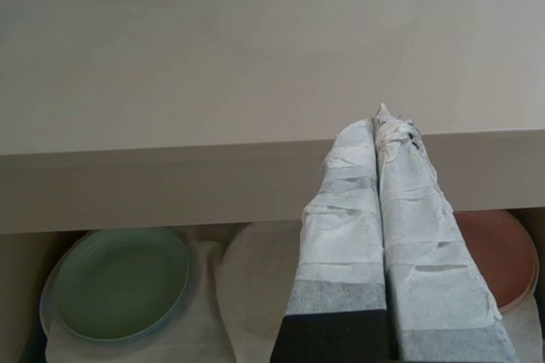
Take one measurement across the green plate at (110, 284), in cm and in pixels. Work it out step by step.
Physical span ~ 19.4 cm
Edges: (54, 287), (187, 282)
Span in the image = sqrt((187 - 54)**2 + (287 - 282)**2) = 133 px
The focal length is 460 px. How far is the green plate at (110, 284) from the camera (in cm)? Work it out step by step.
Distance from the camera = focal length * physical span / span in the image = 460 * 19.4 / 133 = 67.1 cm
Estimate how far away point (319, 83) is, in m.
0.35
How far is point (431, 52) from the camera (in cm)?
38.1
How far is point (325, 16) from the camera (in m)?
0.43
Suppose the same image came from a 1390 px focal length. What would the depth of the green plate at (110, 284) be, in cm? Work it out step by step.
Distance from the camera = focal length * physical span / span in the image = 1390 * 19.4 / 133 = 202.8 cm
